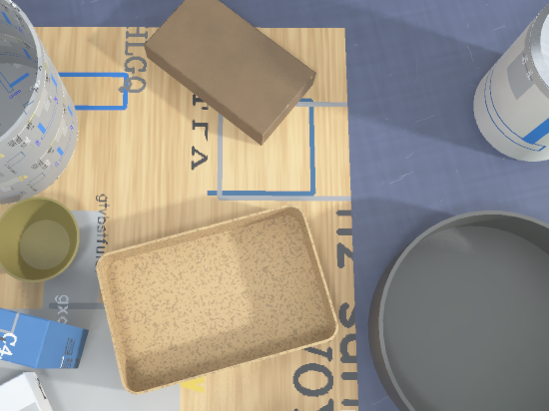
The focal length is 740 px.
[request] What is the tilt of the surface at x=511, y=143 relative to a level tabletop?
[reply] 90°.
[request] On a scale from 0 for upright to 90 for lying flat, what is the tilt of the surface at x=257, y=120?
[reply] 90°.
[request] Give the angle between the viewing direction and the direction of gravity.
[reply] 13°.
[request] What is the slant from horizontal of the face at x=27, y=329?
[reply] 0°.
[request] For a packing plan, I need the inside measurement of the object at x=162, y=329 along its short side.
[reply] 8.5 centimetres.
